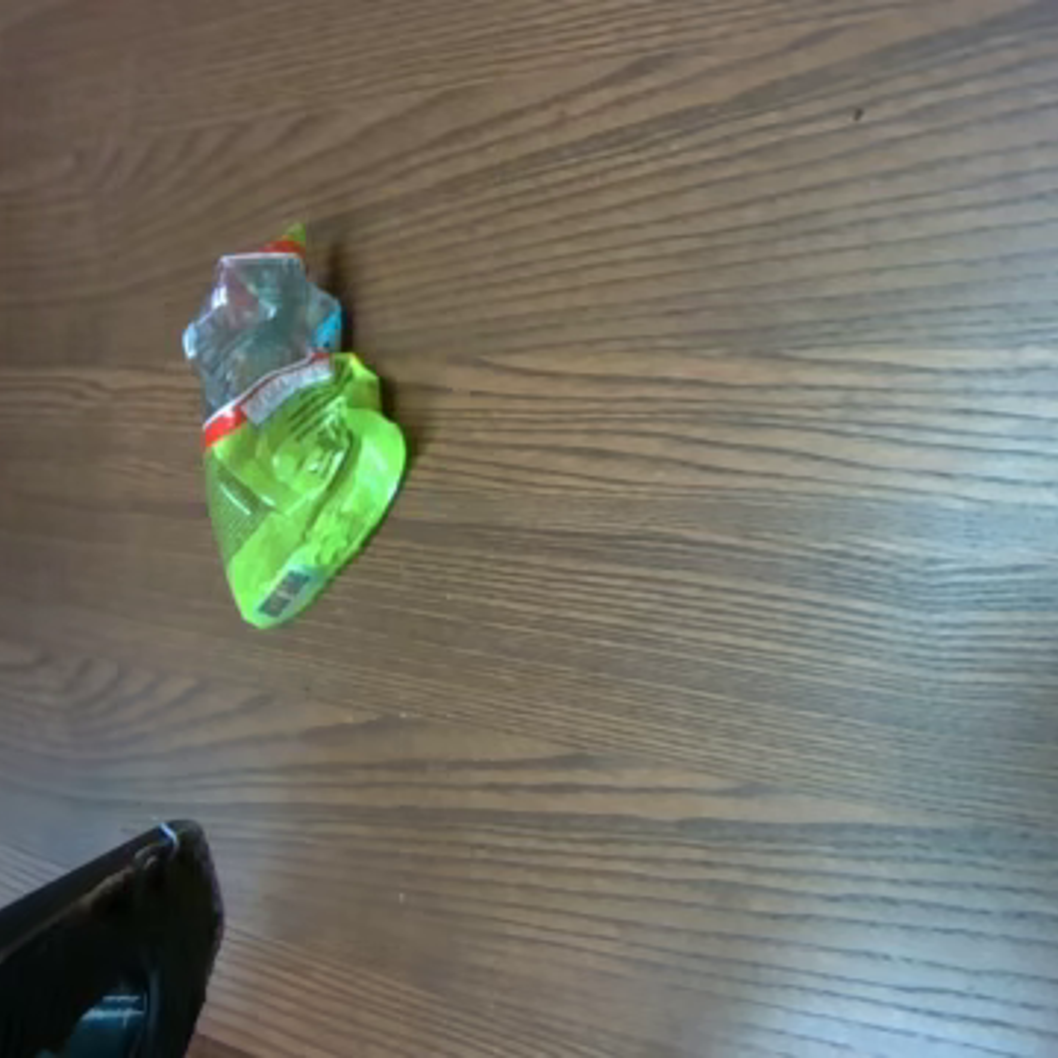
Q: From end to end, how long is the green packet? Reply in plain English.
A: It's about 14.8 centimetres long.
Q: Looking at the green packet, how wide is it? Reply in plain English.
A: I'd put it at 7.8 centimetres.
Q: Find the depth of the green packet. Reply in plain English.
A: It's roughly 40.3 centimetres from the lens.
